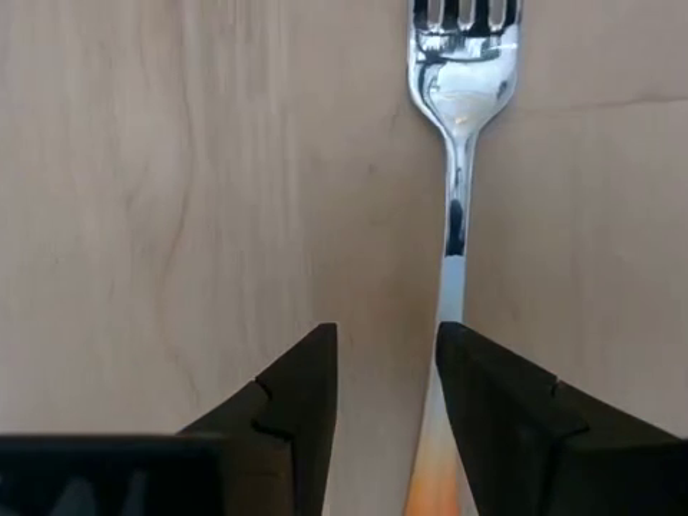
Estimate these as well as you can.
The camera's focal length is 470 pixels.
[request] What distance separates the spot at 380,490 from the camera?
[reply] 12.1 centimetres
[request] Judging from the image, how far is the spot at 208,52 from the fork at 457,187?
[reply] 6.9 centimetres
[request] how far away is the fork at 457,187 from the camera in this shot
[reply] 11.1 centimetres
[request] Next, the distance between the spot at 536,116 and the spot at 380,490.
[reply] 10.2 centimetres
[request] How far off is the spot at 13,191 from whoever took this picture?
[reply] 12.0 centimetres
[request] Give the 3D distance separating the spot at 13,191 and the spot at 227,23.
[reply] 7.1 centimetres
